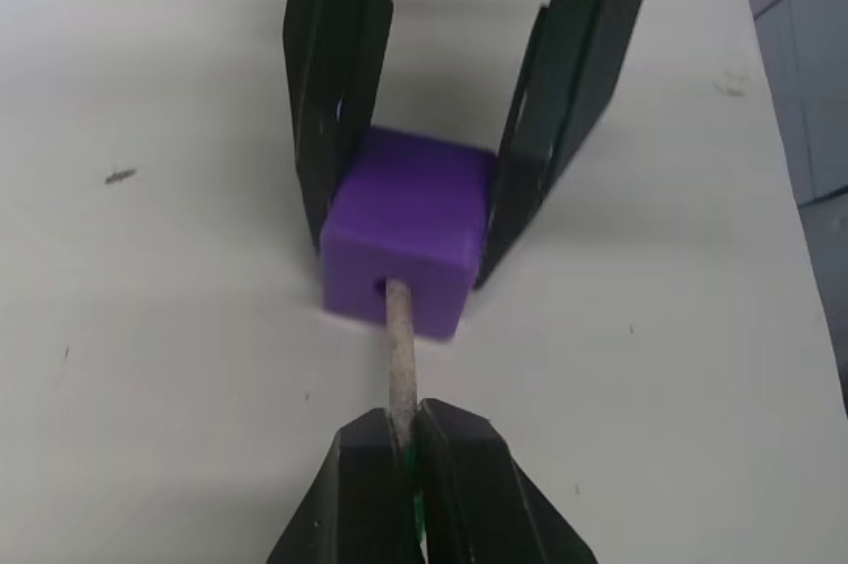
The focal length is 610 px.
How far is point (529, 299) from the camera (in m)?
0.13
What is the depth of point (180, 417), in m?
0.12
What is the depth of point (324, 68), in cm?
10.5
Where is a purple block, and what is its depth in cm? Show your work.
Location: (405, 222)
Endpoints: (331, 212), (480, 249)
Apparent span = sqrt((480 - 331)^2 + (249 - 212)^2) = 154 px
Actual span: about 2.7 cm
Distance from the camera = focal length * actual span / apparent span = 610 * 2.7 / 154 = 10.7 cm
